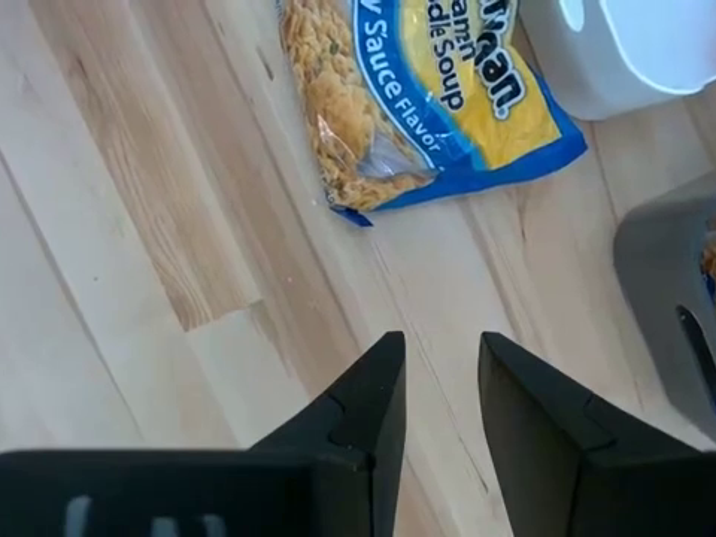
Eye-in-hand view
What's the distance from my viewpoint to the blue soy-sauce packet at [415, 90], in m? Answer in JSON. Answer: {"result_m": 0.192}
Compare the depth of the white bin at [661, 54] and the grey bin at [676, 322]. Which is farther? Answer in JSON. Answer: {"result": "white bin"}
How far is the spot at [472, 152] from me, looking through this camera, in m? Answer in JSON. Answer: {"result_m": 0.195}
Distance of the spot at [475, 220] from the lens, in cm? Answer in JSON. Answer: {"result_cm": 24.6}
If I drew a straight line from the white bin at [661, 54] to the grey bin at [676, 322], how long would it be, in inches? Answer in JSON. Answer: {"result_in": 5.4}
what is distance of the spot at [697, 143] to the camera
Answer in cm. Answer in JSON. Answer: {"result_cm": 23.8}
